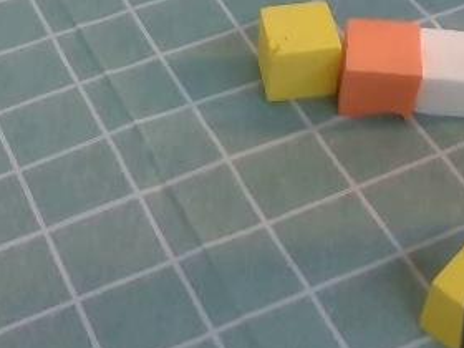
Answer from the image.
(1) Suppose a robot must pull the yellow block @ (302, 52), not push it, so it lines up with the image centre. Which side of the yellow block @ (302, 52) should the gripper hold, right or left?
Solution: left
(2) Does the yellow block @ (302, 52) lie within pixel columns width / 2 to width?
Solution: yes
